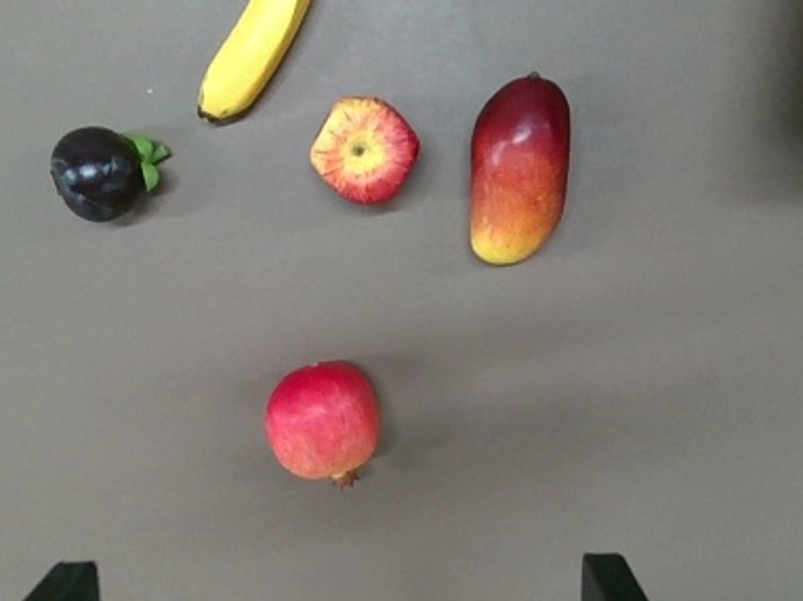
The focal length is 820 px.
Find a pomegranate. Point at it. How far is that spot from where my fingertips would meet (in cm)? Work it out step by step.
Where the fingertips would meet: pixel (346, 575), depth ≈ 16.4 cm
Pomegranate: pixel (324, 419), depth ≈ 53.0 cm
Forward = object depth - fingertip depth = 53.0 - 16.4 = 36.6 cm
Right of the fingertips ≈ -3.7 cm
Down from the fingertips ≈ 3.6 cm
Distance = √(forward² + right² + down²) = √(36.6² + (-3.7)² + 3.6²) = 37.0 cm
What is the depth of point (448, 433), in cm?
59.3
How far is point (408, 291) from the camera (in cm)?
57.5
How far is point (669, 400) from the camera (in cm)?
58.4
